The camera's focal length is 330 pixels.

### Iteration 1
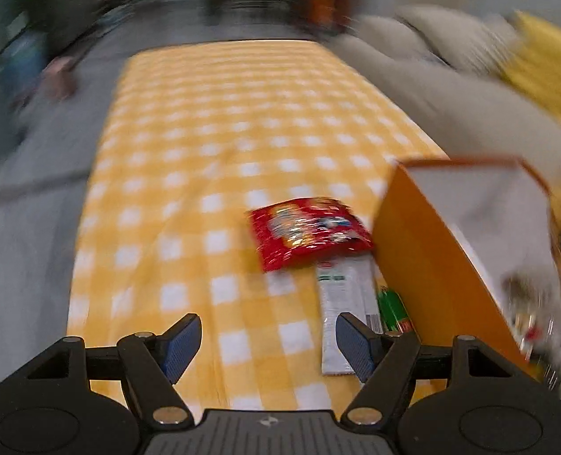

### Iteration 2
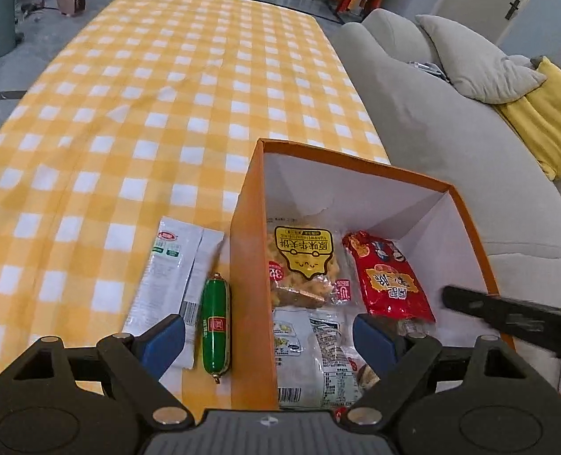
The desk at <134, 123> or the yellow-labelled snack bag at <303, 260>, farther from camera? desk
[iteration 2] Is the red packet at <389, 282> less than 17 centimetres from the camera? No
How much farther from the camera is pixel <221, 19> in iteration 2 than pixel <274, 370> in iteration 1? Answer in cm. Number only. 39.8
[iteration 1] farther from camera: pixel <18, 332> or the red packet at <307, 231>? pixel <18, 332>
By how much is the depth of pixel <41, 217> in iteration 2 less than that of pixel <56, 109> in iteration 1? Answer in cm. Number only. 123.5
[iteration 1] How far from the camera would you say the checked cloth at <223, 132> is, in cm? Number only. 52.7
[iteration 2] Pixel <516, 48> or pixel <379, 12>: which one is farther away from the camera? pixel <516, 48>
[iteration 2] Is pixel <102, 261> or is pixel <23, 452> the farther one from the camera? pixel <102, 261>
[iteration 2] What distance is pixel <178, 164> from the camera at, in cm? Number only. 36.0
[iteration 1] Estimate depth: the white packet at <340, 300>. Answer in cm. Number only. 31.1
